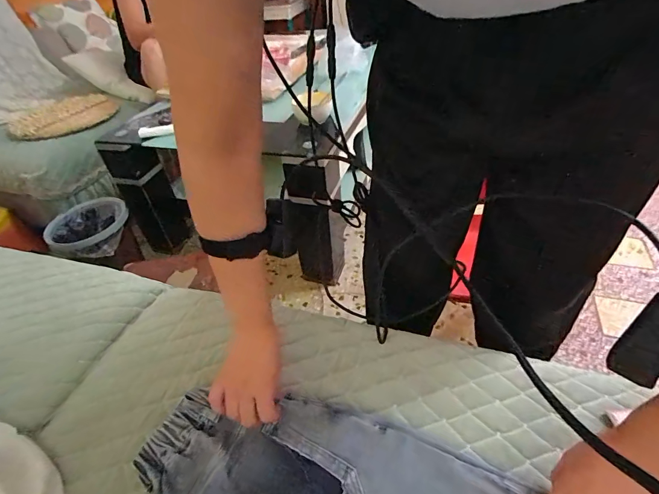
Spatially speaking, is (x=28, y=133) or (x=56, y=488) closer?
(x=56, y=488)

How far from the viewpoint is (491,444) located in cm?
44.4

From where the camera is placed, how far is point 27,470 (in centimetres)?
43.3

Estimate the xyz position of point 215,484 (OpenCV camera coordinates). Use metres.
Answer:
(-0.126, 0.261, 0.386)

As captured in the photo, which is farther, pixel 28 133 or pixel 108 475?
pixel 28 133

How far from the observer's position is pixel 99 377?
0.553 metres

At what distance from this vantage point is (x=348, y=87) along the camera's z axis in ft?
3.418

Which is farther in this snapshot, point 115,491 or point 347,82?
point 347,82

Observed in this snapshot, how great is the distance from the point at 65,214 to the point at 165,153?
378mm

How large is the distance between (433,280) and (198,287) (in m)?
0.625

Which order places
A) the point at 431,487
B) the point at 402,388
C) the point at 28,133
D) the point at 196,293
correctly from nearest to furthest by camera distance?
the point at 431,487
the point at 402,388
the point at 196,293
the point at 28,133

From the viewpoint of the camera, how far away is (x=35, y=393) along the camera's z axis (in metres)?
0.530

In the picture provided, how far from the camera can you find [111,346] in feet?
1.984

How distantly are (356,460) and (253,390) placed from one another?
0.141 meters

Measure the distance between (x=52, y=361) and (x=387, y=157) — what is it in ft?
2.064

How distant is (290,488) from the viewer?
0.394 m

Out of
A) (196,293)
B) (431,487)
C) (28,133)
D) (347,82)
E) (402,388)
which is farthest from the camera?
(28,133)

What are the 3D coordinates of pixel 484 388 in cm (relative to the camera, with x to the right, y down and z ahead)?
(20.4, 18.9, 49.5)

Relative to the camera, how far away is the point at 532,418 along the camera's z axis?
1.496 feet

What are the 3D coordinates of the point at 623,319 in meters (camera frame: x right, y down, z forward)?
(0.802, 0.202, 1.052)

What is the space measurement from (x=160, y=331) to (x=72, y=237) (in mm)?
750

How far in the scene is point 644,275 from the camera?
3.910 ft

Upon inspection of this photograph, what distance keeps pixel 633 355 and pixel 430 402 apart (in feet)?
0.803
